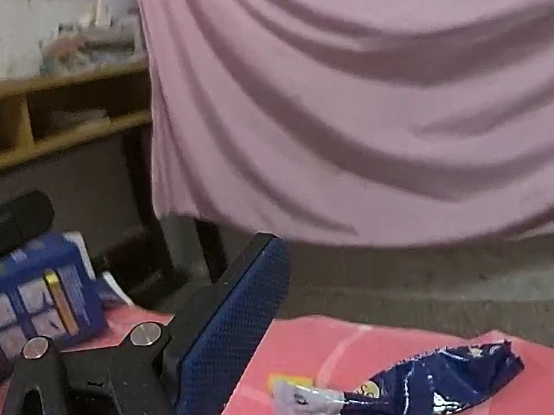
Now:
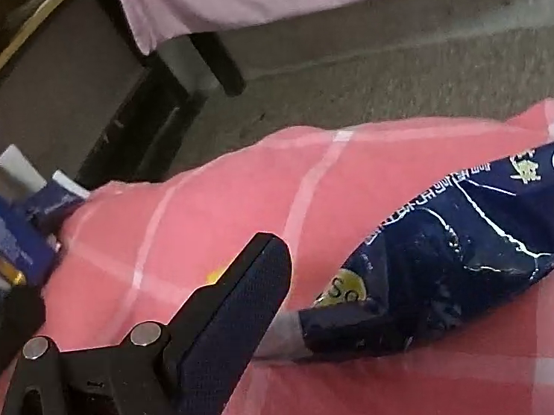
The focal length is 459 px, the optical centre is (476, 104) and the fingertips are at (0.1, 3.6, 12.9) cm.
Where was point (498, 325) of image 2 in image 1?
out of view
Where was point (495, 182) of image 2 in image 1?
[459, 354]
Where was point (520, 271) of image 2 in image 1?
[463, 400]
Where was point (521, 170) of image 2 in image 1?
[473, 351]
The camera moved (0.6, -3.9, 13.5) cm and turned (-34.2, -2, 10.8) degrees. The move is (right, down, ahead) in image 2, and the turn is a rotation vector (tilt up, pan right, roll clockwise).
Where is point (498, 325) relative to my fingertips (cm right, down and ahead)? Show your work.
Match in image 1: out of view, so can't triangulate
Depth ≈ 13.1 cm
Right of the camera ≈ 0.7 cm
Down from the camera ≈ 6.9 cm
Offset = (right, down, depth) - fingertips = (0.7, 6.9, 13.1) - (0.1, 3.6, 12.9) = (0.6, 3.3, 0.2) cm
If I closed now, would that point be between the fingertips? no
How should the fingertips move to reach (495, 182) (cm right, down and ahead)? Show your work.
Match in image 1: (459, 354)
Lens distortion: too large to triangulate
Depth ≈ 14.1 cm
Right of the camera = (x - centre x) · depth / focal length = (495 - 476) · 14.1 / 459 = 0.6 cm
Down from the camera = (y - centre y) · depth / focal length = (182 - 104) · 14.1 / 459 = 2.4 cm
Offset = (right, down, depth) - fingertips = (0.6, 2.4, 14.1) - (0.1, 3.6, 12.9) = (0.5, -1.2, 1.2) cm
If I closed now, would that point be between the fingertips? maybe
